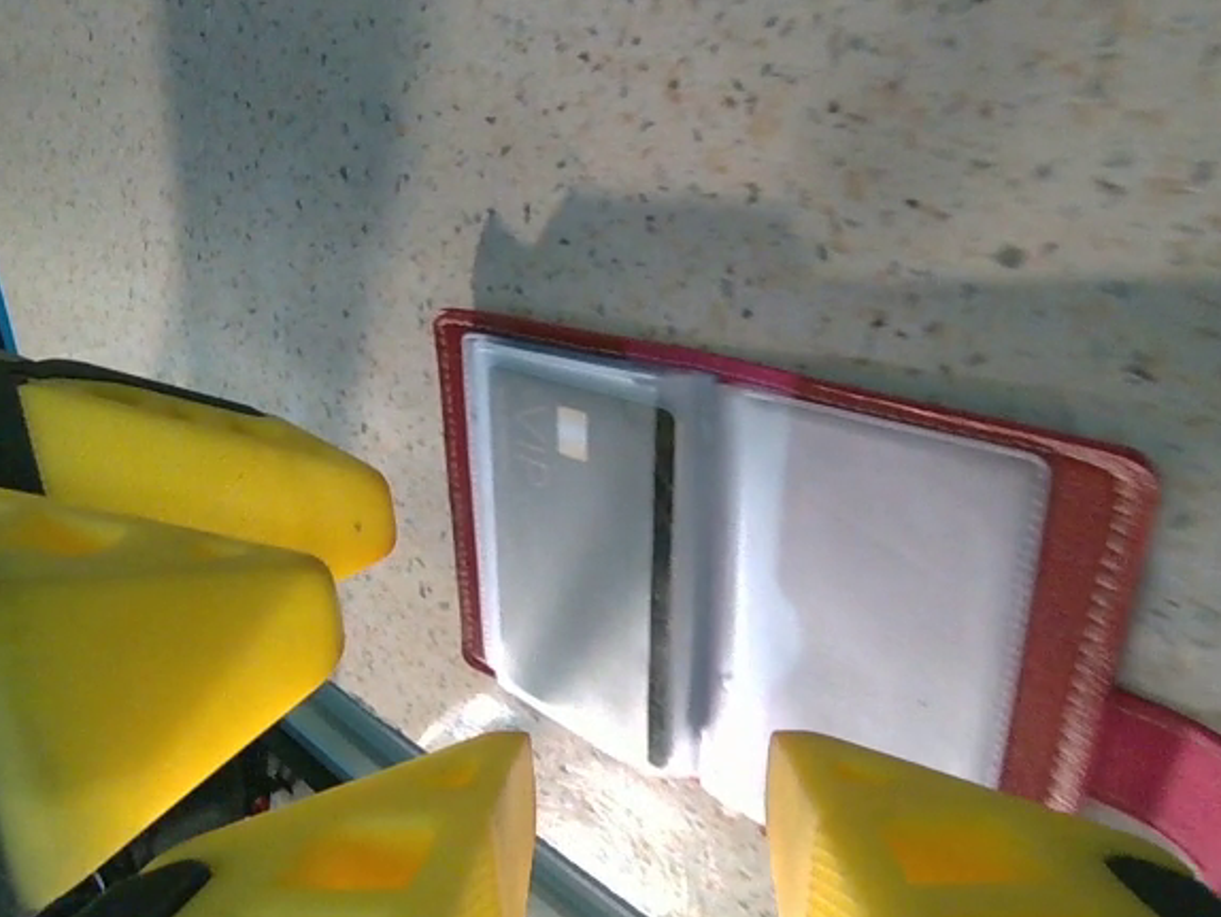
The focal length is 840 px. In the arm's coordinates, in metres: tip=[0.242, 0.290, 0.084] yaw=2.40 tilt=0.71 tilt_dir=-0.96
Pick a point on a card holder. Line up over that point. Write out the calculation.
Card holder: pixel (1090, 584)
Where the gripper would land: (897, 574)
Error right in the picture ≈ 0.028 m
Error up in the picture ≈ 0.007 m
Picture right, in the arm's axes = (cos(yaw), sin(yaw)) = (cos(2.40), sin(2.40)) = (-0.737, 0.675)
Picture up, in the arm's axes = (-sin(yaw), cos(yaw)) = (-0.675, -0.737)
Move = error right * picture right + error up * picture up = 0.028 * (-0.737, 0.675) + 0.007 * (-0.675, -0.737) = (-0.025, 0.014) m
New position = tip + move = (0.242, 0.290) + (-0.025, 0.014) = (0.217, 0.304) m
Length of the move = sqrt((-0.025)^2 + 0.014^2) = 0.029 m
Already lined up (within 0.02 m)? 0.029 >= 0.02, so no
